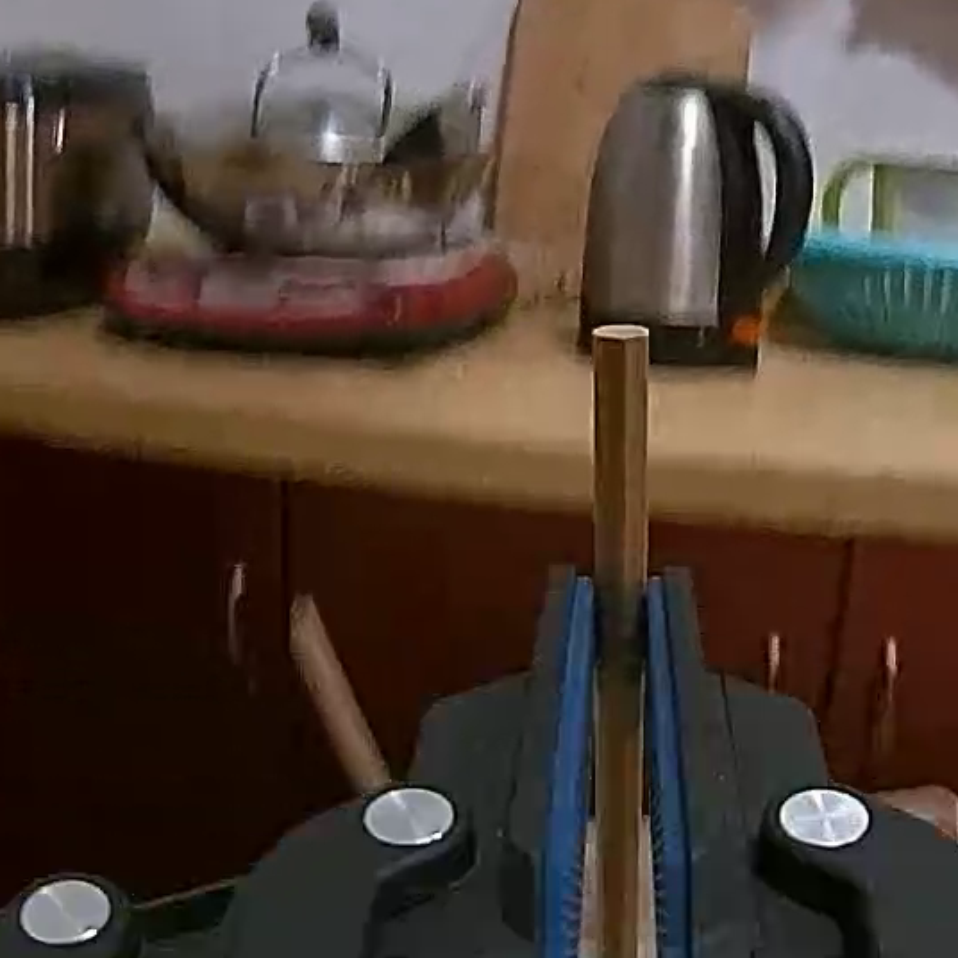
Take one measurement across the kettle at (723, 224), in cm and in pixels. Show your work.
Actual span ≈ 17.4 cm
Endpoints: (588, 208), (804, 235)
Span in the image = √((804 − 588)² + (235 − 208)²) = 218 px
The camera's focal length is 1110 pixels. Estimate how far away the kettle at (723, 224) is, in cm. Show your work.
Distance = focal length × actual span ÷ span in the image = 1110 × 17.4 ÷ 218 = 88.6 cm
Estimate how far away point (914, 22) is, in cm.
113.9
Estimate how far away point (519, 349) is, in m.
0.911
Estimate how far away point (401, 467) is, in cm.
66.8
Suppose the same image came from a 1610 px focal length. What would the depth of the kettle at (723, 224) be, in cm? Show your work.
Distance = focal length × actual span ÷ span in the image = 1610 × 17.4 ÷ 218 = 128.5 cm
